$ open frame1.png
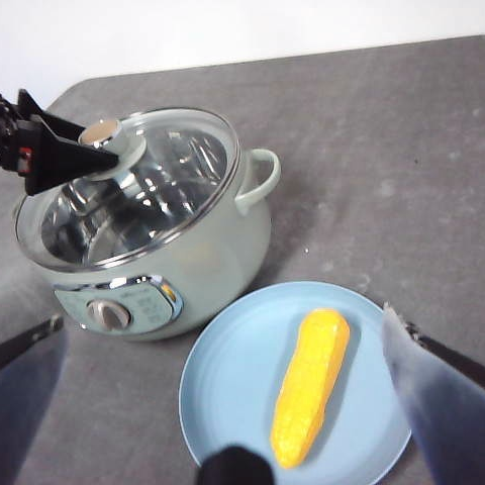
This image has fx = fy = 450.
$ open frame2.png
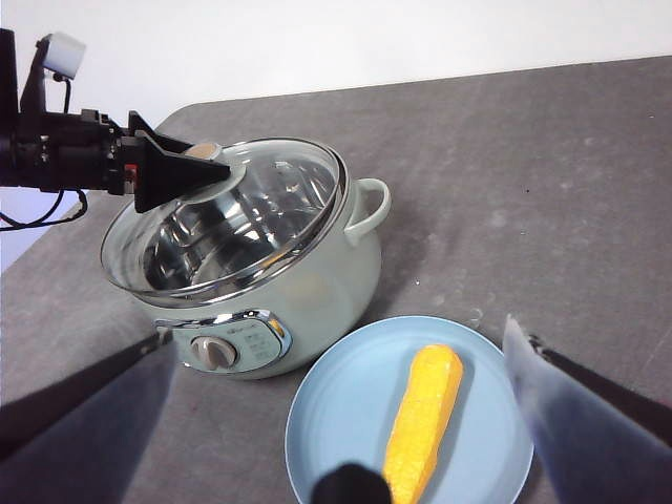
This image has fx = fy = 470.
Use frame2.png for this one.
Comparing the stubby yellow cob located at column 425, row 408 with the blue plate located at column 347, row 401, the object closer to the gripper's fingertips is the stubby yellow cob.
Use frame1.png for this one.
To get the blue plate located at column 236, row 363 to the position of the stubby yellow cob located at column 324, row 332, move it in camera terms 7.2 centimeters to the right, 3.8 centimeters up and 4.8 centimeters back.
